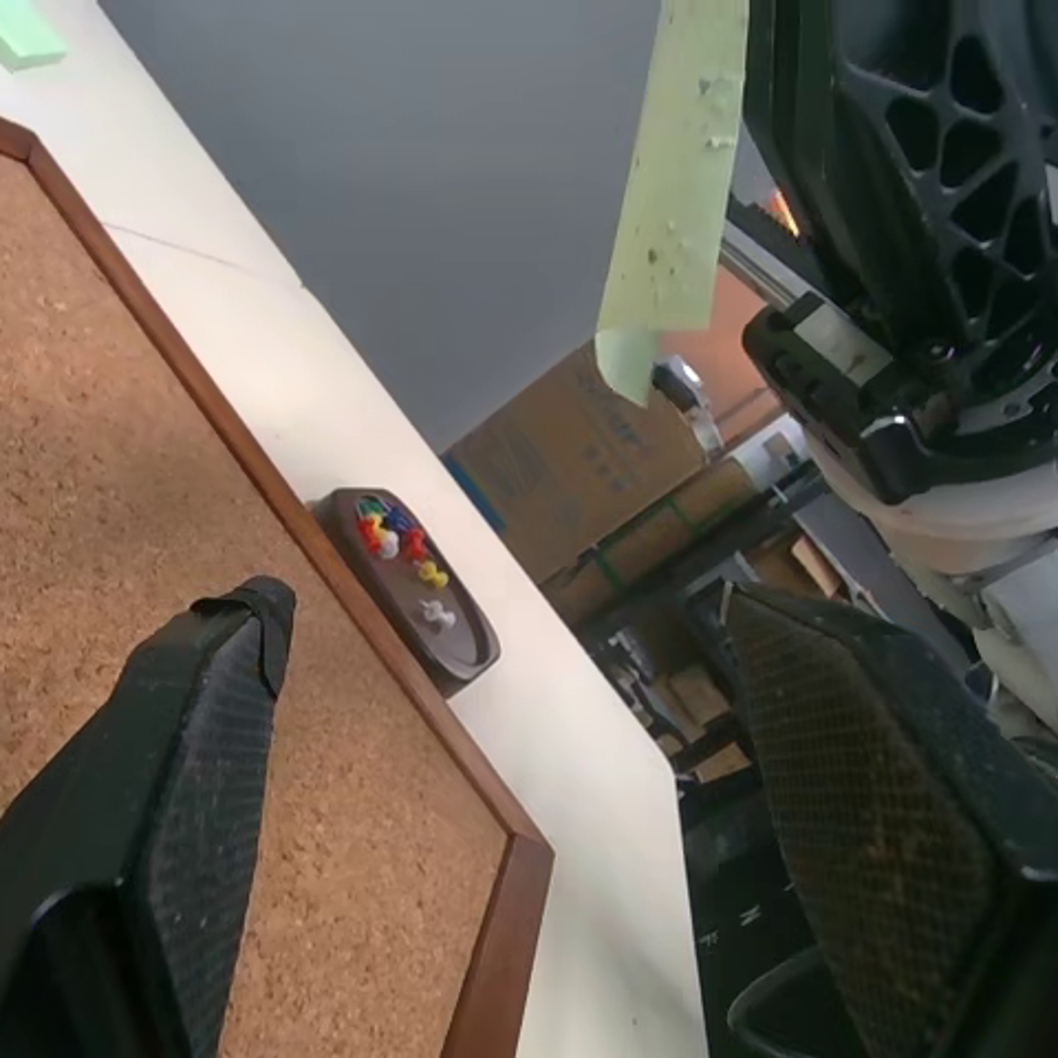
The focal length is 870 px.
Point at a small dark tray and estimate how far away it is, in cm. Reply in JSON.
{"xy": [413, 587], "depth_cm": 34.2}
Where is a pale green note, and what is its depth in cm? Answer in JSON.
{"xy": [675, 157], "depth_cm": 10.5}
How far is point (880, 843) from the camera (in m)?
0.069
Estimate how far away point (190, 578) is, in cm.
20.9
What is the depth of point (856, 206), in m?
0.107
